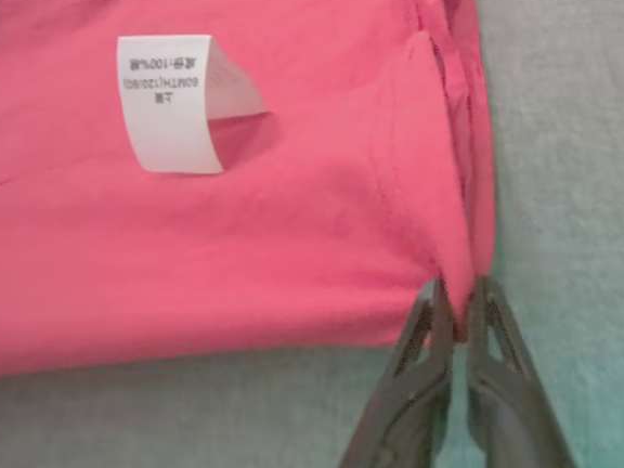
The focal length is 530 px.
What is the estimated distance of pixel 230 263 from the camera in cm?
14.1

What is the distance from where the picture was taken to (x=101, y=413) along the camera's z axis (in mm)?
144

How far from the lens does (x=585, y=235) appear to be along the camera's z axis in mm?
125

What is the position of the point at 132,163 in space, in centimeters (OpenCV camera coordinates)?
(-5.1, -2.1, 17.7)

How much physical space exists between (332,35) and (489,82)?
0.202ft

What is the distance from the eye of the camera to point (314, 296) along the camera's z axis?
0.406ft

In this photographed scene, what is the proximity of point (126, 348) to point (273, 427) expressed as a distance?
3.8 centimetres

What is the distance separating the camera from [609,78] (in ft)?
0.505

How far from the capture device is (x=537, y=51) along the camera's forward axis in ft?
0.562

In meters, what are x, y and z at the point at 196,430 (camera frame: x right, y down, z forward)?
(-0.026, 0.046, 0.133)

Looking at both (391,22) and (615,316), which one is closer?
(615,316)

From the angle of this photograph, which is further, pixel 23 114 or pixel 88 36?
pixel 88 36

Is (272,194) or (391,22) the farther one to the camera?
(391,22)

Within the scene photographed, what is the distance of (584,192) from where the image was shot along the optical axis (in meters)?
0.133

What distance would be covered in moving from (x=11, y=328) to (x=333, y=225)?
7.8cm

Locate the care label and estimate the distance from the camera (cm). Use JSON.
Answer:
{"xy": [177, 103], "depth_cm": 14.4}

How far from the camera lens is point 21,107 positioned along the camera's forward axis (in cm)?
22.9

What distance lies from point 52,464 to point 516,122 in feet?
0.493
